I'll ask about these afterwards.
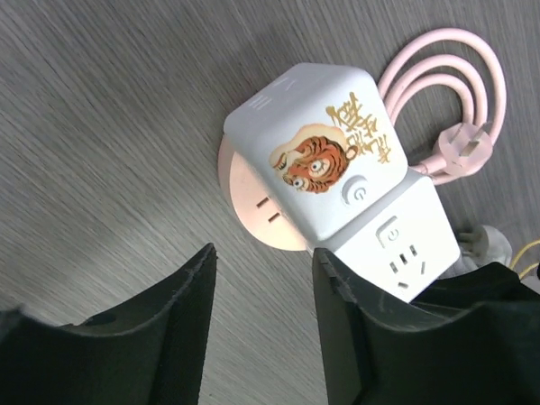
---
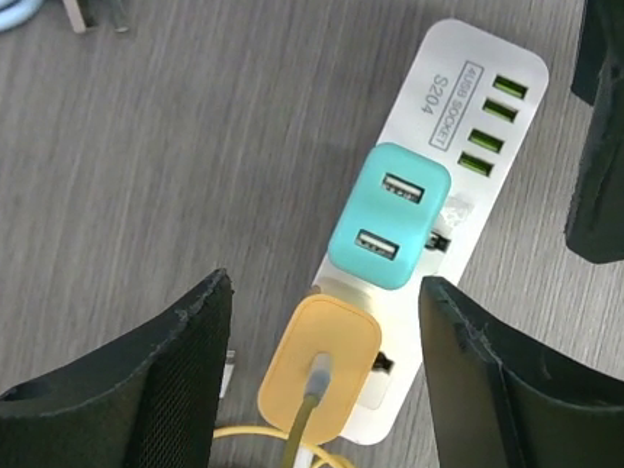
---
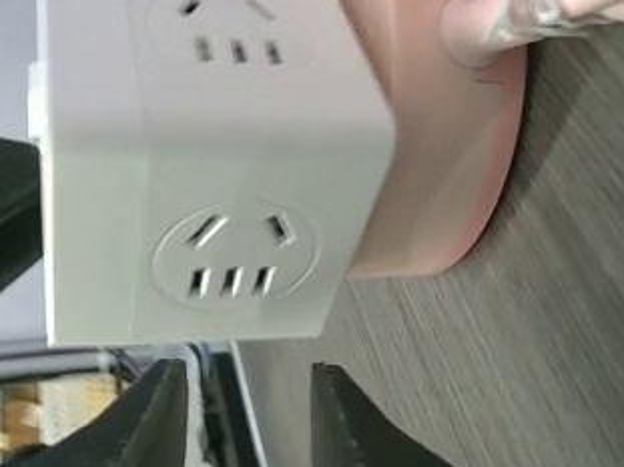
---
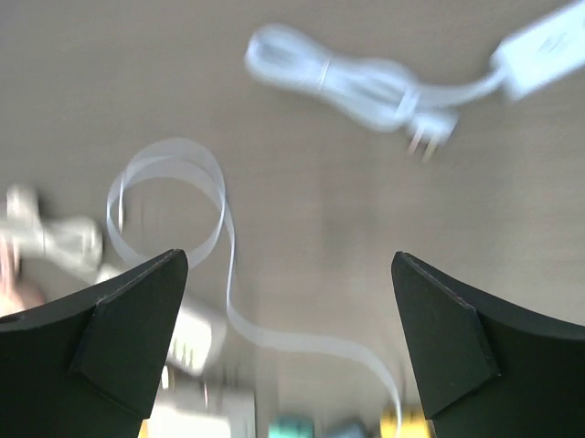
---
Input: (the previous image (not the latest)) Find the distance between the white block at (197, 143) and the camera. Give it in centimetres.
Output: 12.8
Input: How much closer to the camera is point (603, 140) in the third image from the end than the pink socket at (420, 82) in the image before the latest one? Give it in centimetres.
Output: 4.9
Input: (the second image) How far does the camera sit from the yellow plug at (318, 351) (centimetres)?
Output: 16.9
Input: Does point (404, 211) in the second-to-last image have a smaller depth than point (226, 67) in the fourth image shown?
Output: yes
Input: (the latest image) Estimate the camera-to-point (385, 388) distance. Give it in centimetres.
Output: 33.3
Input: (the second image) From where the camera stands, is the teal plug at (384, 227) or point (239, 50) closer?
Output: teal plug at (384, 227)
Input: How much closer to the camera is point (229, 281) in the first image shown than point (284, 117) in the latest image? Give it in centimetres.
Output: 12.4
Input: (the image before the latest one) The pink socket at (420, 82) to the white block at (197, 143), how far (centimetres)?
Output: 4.6
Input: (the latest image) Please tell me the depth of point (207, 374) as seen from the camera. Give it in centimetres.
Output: 39.6
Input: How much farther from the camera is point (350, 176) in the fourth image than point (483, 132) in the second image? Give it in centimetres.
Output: 14.5
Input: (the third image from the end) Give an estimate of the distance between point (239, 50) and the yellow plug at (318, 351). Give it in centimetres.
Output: 13.9
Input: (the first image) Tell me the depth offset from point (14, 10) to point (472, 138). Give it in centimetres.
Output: 8.8
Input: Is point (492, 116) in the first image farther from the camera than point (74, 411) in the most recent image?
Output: yes
